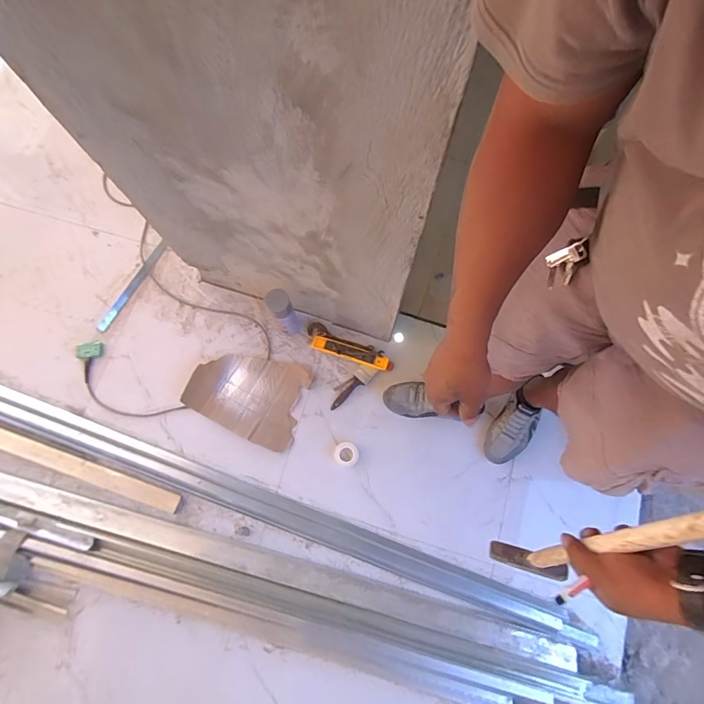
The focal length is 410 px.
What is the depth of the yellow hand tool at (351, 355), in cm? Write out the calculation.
Edges: (312, 338), (392, 366)
Actual size across the line of sight ≈ 24.7 cm
Apparent size = √((392 - 312)² + (366 - 338)²) = 85 px
Depth = focal length · actual size / apparent size = 410 · 24.7 / 85 = 119.1 cm
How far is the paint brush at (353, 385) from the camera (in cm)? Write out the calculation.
Edges: (331, 411), (375, 369)
Actual size across the line of sight ≈ 17.4 cm
Apparent size = √((375 - 331)² + (411 - 369)²) = 61 px
Depth = focal length · actual size / apparent size = 410 · 17.4 / 61 = 117.0 cm
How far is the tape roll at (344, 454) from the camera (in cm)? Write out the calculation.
Edges: (333, 454), (359, 454)
Actual size across the line of sight ≈ 7.2 cm
Apparent size = 359 - 333 = 26 px
Depth = focal length · actual size / apparent size = 410 · 7.2 / 26 = 113.5 cm
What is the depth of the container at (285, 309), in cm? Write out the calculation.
Edges: (272, 290), (293, 335)
Actual size across the line of sight ≈ 13.9 cm
Apparent size = √((293 - 272)² + (335 - 290)²) = 50 px
Depth = focal length · actual size / apparent size = 410 · 13.9 / 50 = 114.0 cm
